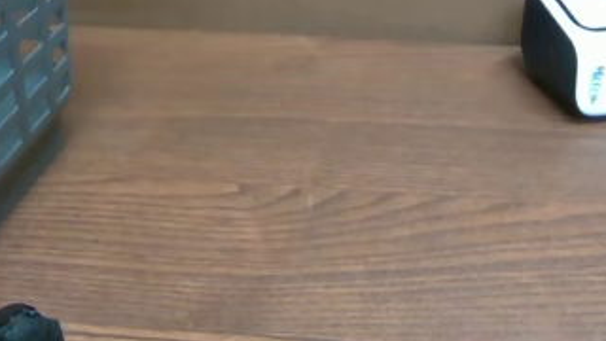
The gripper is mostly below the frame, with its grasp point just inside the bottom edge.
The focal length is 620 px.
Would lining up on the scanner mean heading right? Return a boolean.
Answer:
True
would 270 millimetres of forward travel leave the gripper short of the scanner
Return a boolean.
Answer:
True
